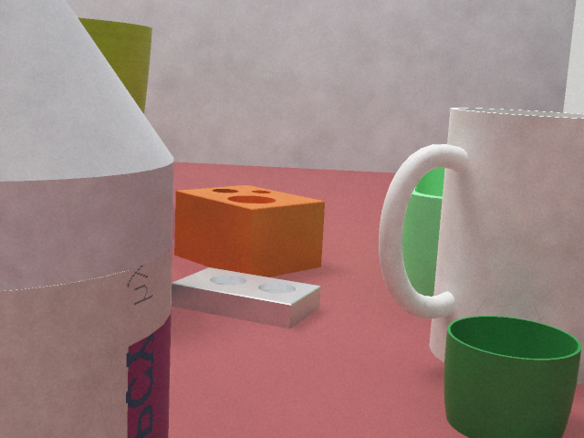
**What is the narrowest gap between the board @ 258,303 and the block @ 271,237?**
28 millimetres

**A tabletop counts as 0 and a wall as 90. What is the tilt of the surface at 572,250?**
90°

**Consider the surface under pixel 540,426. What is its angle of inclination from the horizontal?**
83°

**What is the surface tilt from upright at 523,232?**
0°

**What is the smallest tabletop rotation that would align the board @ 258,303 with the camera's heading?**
67°

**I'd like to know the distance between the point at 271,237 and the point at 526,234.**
190 millimetres

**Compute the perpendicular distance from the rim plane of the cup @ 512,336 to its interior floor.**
29 millimetres

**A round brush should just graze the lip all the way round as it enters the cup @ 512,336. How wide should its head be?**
45 millimetres

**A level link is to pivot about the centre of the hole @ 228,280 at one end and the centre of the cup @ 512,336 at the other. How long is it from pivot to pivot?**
175 millimetres

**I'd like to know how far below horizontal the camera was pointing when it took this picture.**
11°

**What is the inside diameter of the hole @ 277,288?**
20 millimetres

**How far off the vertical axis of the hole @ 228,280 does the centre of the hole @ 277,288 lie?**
29 millimetres

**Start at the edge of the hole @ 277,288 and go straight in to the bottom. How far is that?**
3 millimetres

